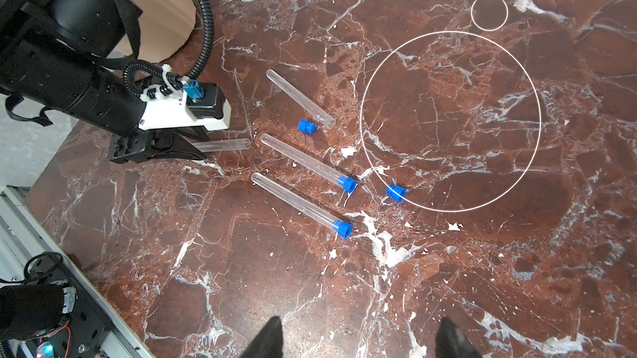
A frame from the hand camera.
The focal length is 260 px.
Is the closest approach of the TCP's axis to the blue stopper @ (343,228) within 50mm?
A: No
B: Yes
A
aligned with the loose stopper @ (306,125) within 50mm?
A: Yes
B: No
B
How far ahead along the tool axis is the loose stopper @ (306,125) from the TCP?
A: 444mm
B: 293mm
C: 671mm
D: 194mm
B
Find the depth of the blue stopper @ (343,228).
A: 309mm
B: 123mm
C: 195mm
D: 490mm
A
